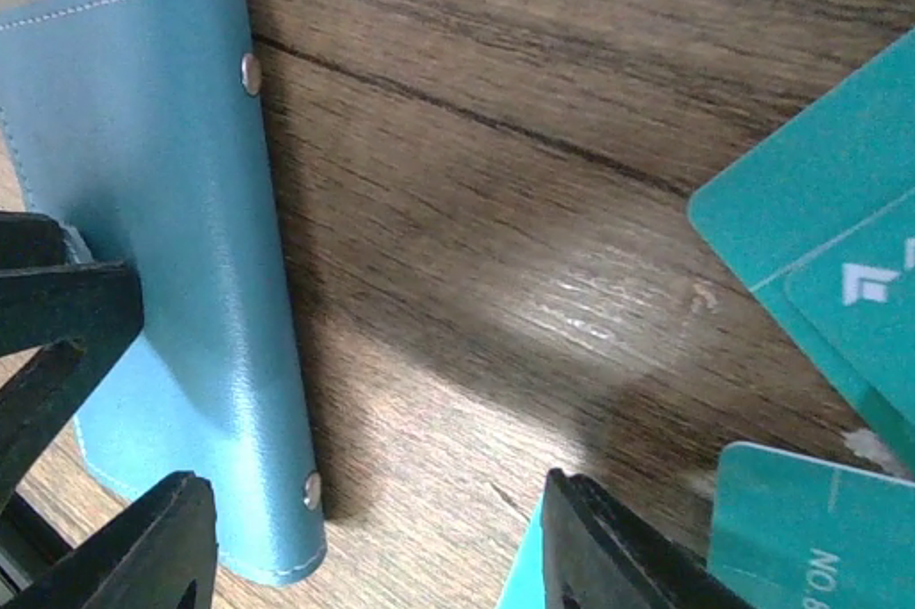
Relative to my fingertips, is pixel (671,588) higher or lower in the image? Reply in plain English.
In the image, pixel (671,588) appears lower than the fingertips.
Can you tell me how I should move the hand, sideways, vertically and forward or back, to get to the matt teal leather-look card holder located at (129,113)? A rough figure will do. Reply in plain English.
To get to the matt teal leather-look card holder located at (129,113): 4cm left, 5cm up and 4cm forward.
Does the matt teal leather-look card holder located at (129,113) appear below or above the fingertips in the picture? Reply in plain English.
The matt teal leather-look card holder located at (129,113) appears above the fingertips in the picture.
